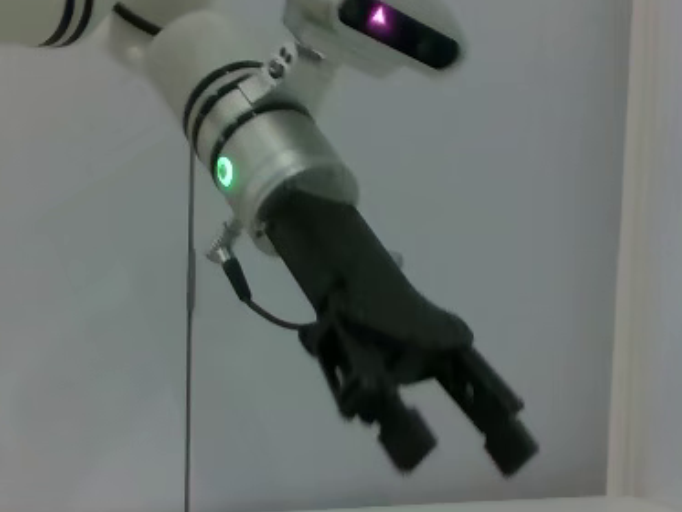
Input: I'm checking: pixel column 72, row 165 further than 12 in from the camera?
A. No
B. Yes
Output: B
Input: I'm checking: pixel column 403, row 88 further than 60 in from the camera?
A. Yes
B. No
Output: B
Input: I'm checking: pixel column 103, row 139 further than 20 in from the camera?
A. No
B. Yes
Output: B
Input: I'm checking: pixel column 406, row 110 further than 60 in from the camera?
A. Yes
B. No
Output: B
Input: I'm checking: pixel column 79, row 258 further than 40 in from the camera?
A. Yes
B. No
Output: B
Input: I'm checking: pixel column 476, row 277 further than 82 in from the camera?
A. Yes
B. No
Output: B
